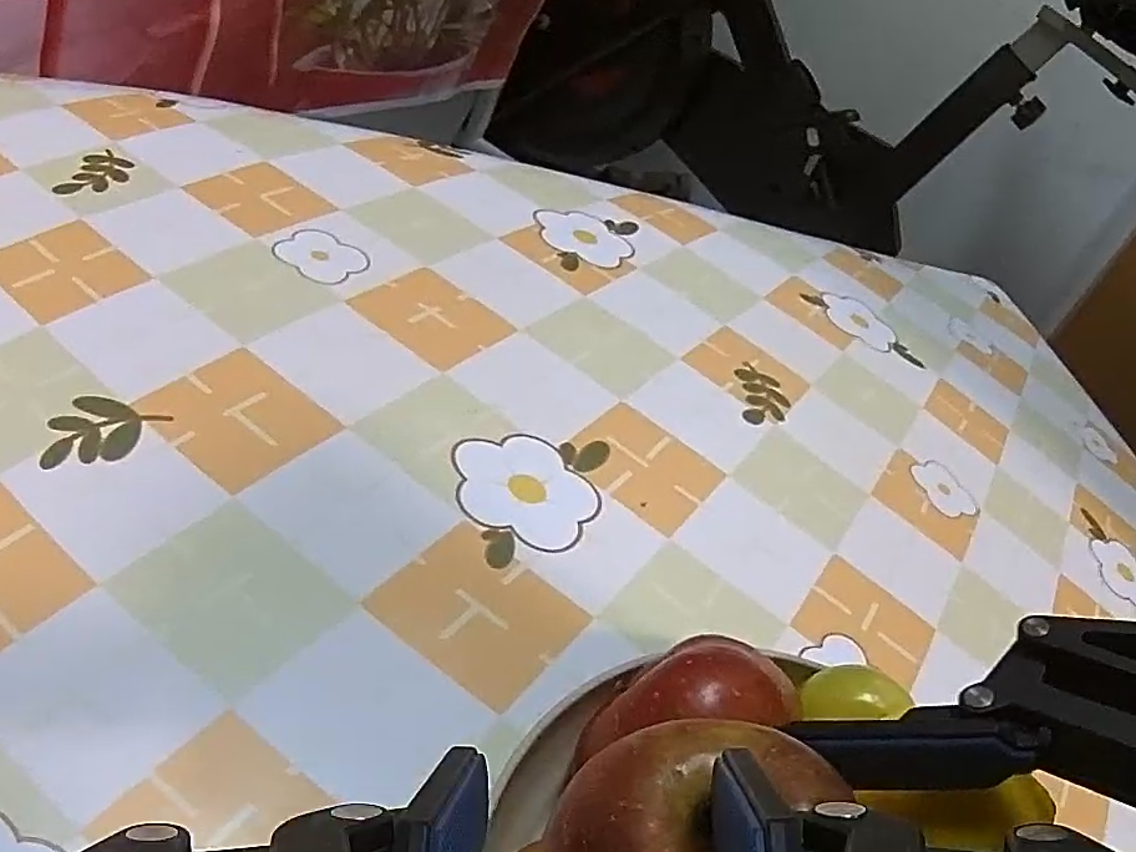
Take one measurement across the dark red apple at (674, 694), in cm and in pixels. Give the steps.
Actual size ≈ 4.8 cm
Opposite edges: (597, 711), (782, 672)
Size in pixels = √((782 - 597)² + (711 - 672)²) = 189 px
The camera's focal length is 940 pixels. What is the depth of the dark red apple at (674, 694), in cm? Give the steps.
Depth = focal length × actual size / size in pixels = 940 × 4.8 / 189 = 23.9 cm
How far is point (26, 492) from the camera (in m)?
0.250
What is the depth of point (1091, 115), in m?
1.223
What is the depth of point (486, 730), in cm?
26.7
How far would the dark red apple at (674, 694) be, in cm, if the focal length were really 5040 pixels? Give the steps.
Depth = focal length × actual size / size in pixels = 5040 × 4.8 / 189 = 128.0 cm
